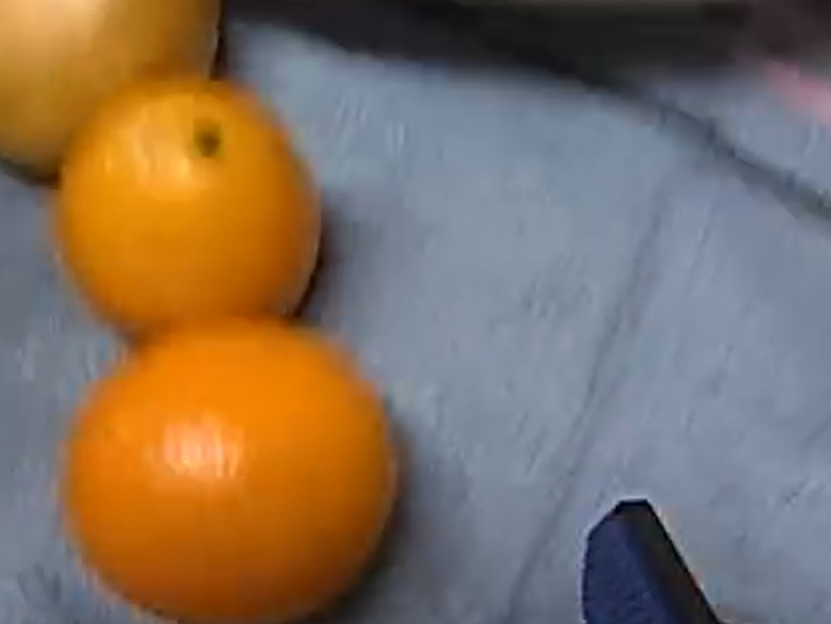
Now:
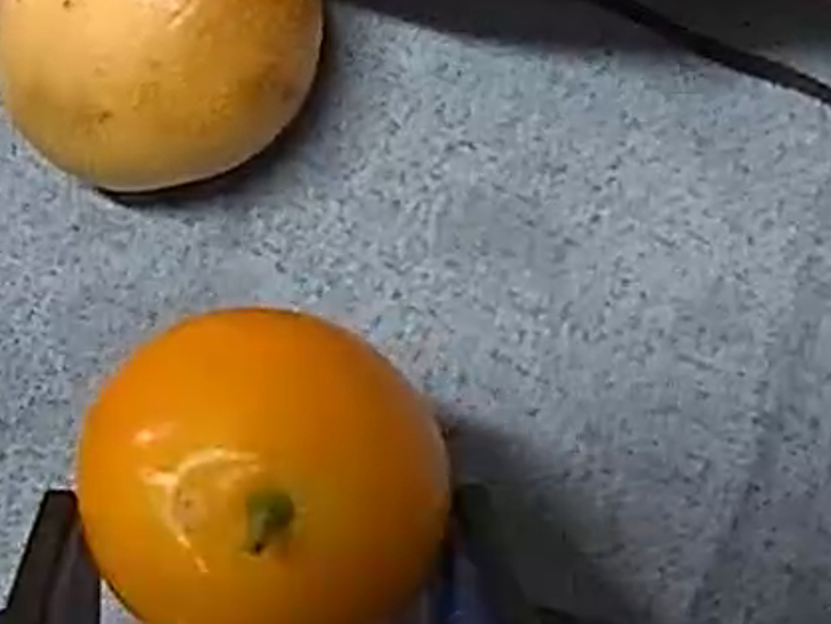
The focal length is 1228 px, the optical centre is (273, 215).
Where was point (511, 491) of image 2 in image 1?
hidden
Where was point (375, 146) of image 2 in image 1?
hidden
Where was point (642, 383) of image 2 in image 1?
[488, 354]
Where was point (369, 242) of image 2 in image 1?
hidden
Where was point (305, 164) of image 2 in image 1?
hidden
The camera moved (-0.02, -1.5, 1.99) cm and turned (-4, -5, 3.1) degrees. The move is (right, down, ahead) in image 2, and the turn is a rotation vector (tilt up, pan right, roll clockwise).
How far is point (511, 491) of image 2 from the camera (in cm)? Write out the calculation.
Same point in image 1: hidden, so can't triangulate
Depth: about 14.3 cm
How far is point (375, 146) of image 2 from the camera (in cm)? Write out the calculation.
Same point in image 1: hidden, so can't triangulate
Depth: about 16.7 cm
